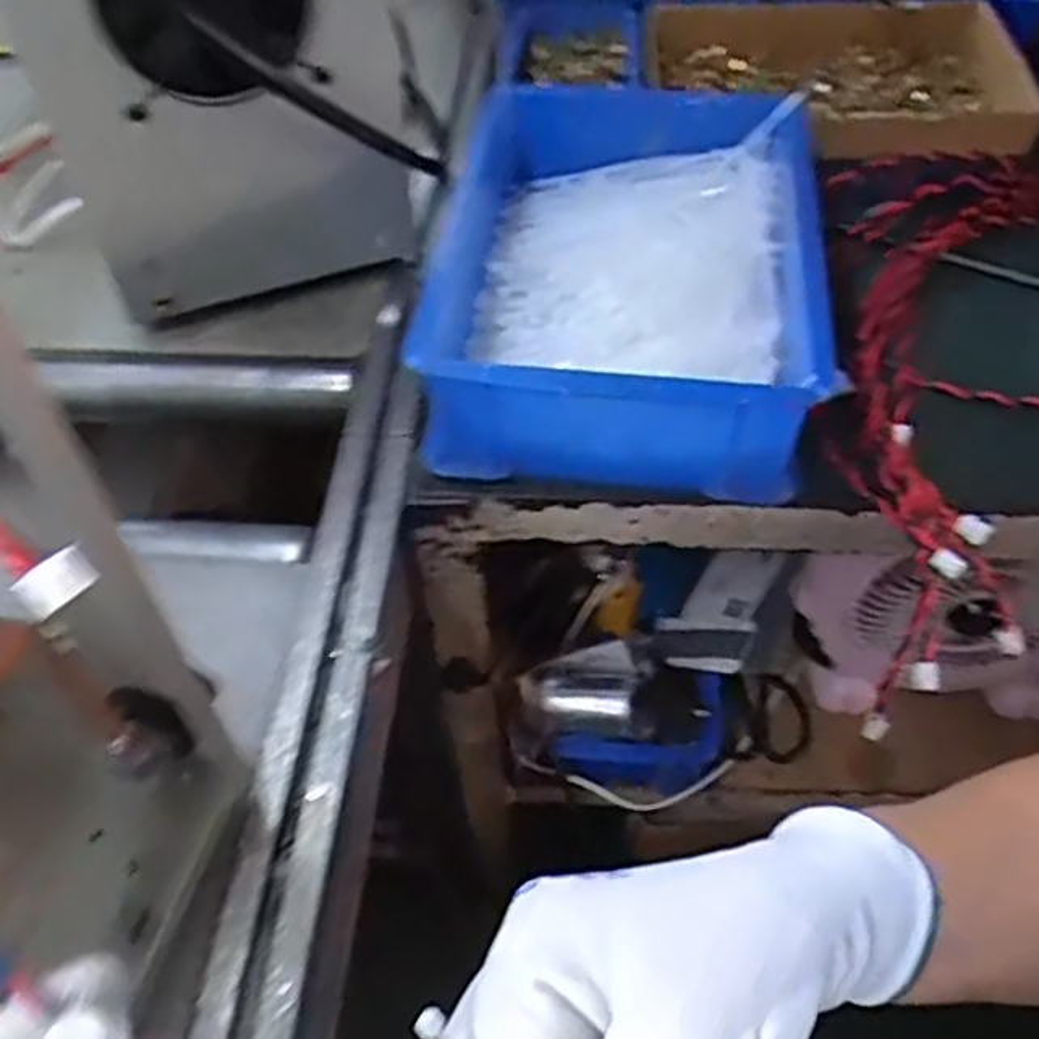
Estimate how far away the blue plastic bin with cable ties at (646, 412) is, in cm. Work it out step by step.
Opposite edges: (405, 342), (835, 342)
Actual size ≈ 25.5 cm
Apparent size = 835 − 405 = 430 px
Focal length ≈ 950 px
Depth = focal length × actual size ÷ apparent size = 950 × 25.5 ÷ 430 = 56.3 cm
